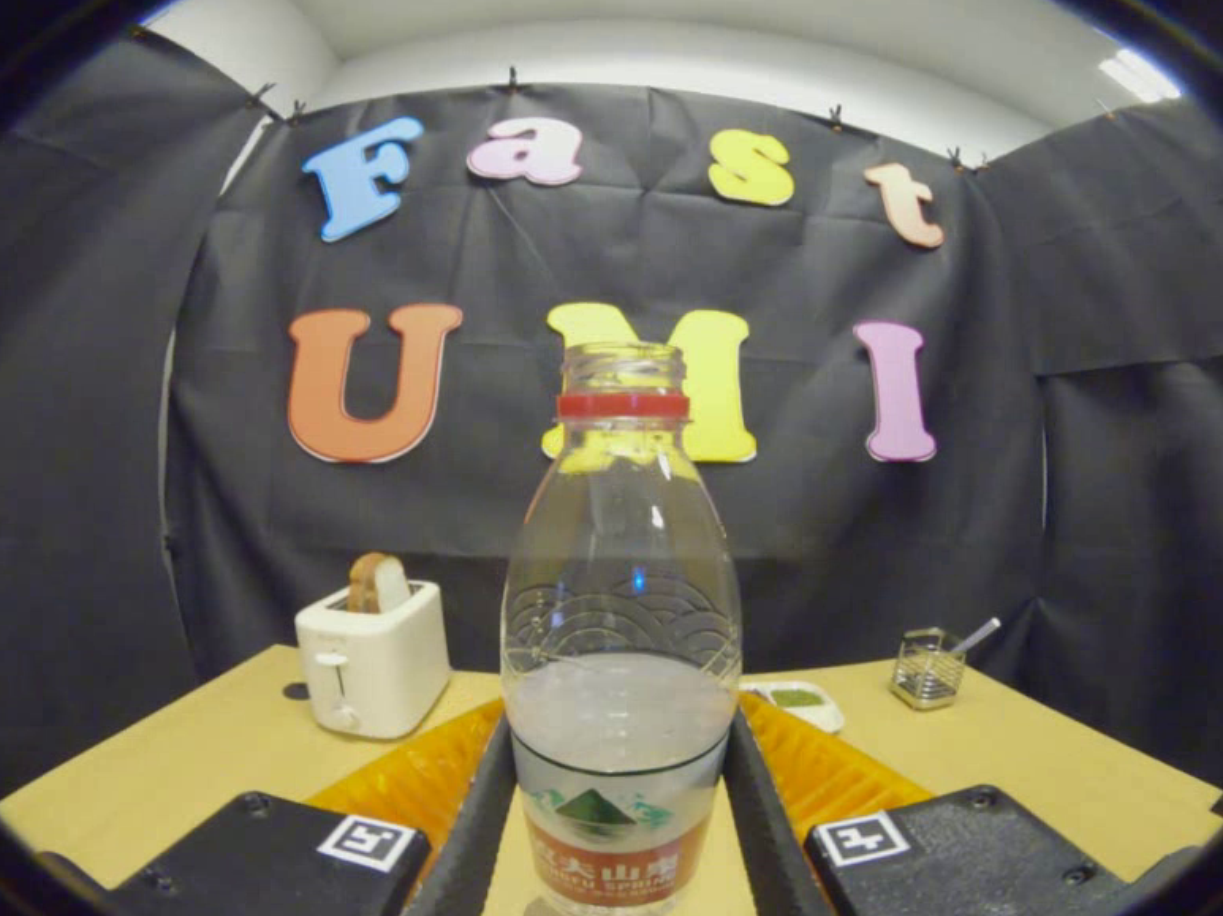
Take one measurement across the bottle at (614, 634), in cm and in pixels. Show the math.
True span ≈ 5.3 cm
Edges: (502, 634), (739, 634)
Span in pixels = 739 - 502 = 237 px
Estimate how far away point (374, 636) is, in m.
0.471
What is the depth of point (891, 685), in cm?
62.9
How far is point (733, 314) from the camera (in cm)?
84.0
